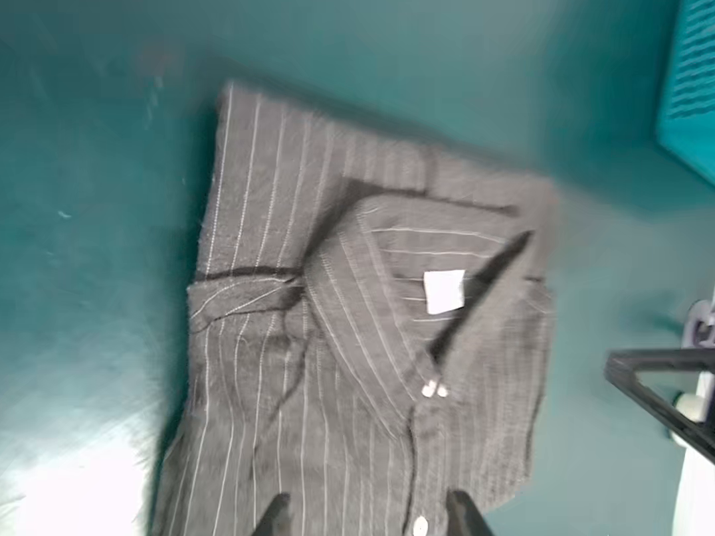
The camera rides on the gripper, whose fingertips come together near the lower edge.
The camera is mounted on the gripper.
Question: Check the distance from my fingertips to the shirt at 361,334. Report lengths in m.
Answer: 0.135

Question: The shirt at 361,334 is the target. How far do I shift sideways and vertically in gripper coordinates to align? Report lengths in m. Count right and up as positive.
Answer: (-0.002, -0.039)

